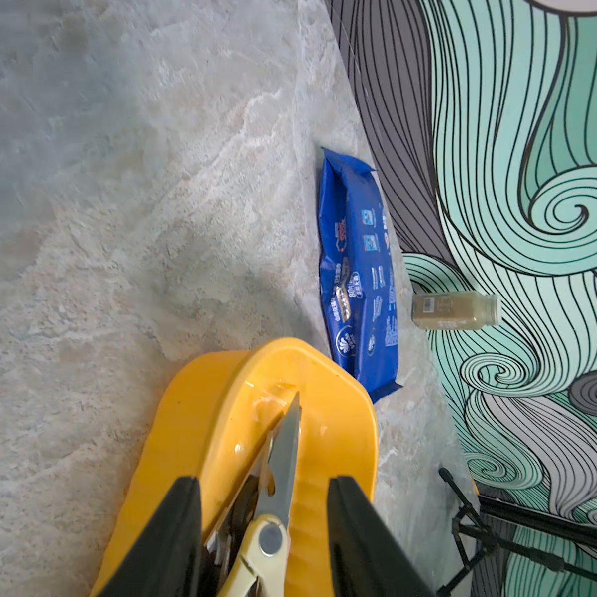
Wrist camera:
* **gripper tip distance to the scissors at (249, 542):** 5.0 in.
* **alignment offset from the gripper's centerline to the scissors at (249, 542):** 0.3 in left / 4.5 in down.
